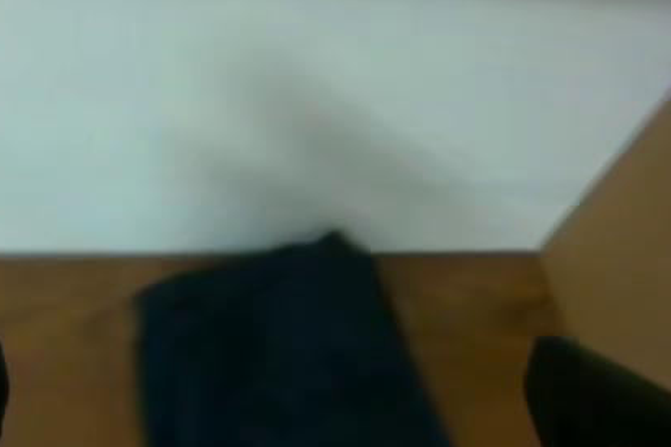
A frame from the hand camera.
To aim at the navy fabric seen at <283, 392>, must I shift up or down in what my camera sees? Answer in a sentence.

To point right at the navy fabric seen at <283, 392>, the image-frame shift for the gripper is down.

Moving forward 5 inches along where it's aimed, does the hand stay short of the navy fabric seen at <283, 392>? (yes/no)

yes

The navy fabric seen at <283, 392>, relative to the gripper: left side or right side? Answer in a sentence.

Relative to my fingers, the navy fabric seen at <283, 392> is on my right.

